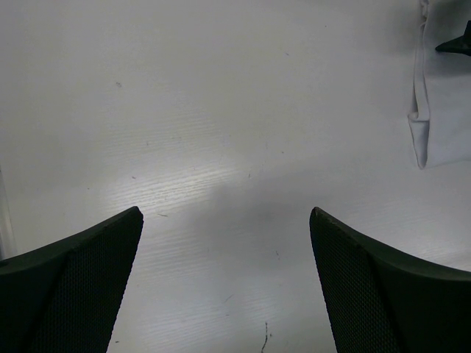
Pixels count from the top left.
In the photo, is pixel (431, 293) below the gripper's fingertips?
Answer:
yes
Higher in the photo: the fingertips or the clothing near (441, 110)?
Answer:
the clothing near (441, 110)
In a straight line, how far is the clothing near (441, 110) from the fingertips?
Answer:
37.7 cm
